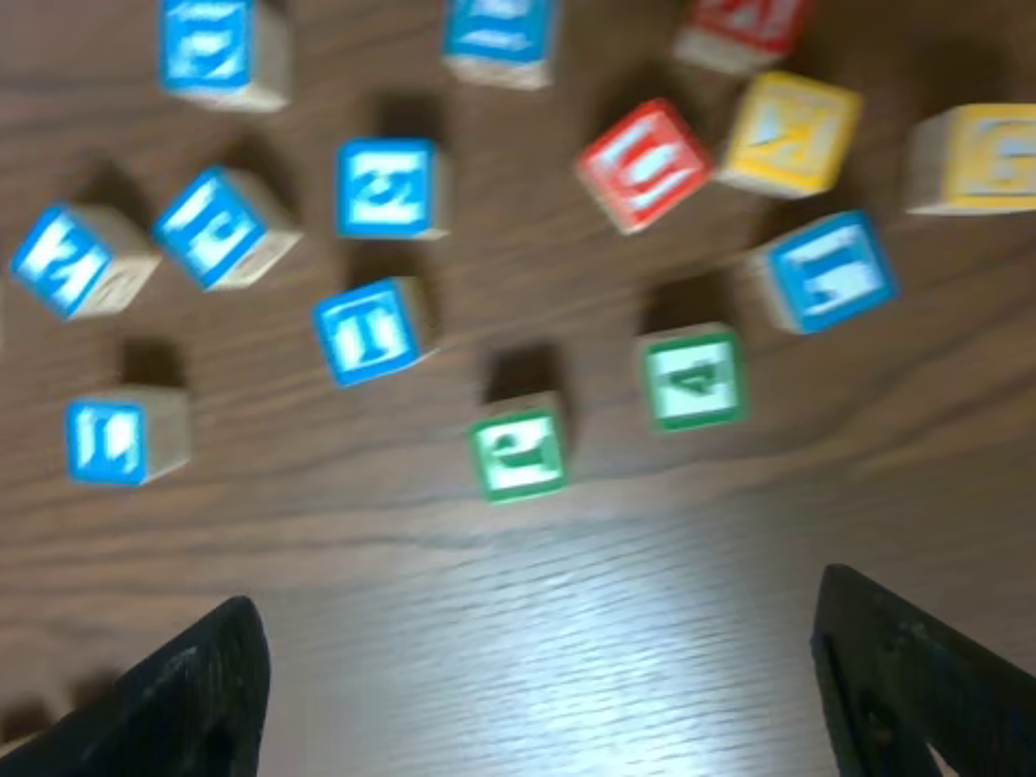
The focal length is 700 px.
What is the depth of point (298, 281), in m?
0.27
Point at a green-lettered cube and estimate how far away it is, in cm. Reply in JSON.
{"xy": [691, 357], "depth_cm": 22.9}
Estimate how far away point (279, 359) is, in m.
0.28
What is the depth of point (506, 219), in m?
0.26
